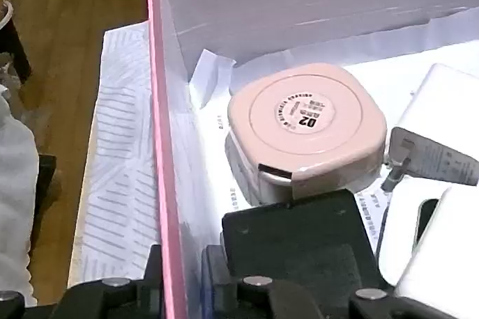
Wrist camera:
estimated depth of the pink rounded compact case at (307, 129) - 23.5 cm
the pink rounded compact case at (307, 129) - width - 7.3 cm
